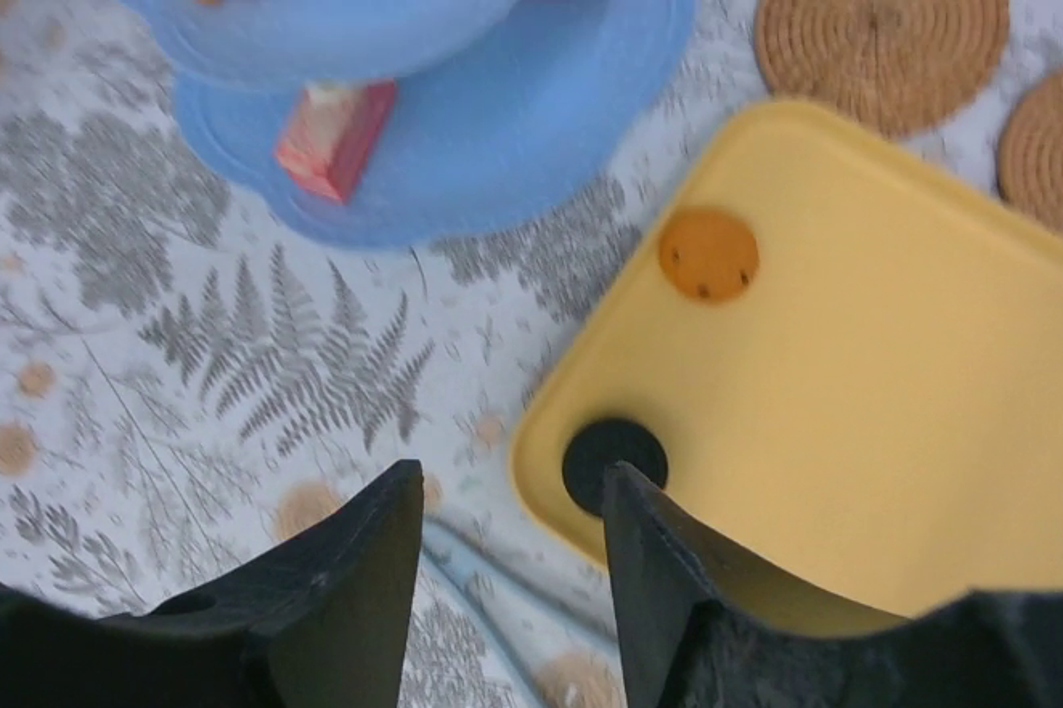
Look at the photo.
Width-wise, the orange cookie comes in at 4.3 centimeters.
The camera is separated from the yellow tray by 29.4 centimeters.
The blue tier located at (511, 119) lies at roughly 33.2 centimeters from the camera.
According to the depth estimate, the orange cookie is 30.8 centimeters from the camera.
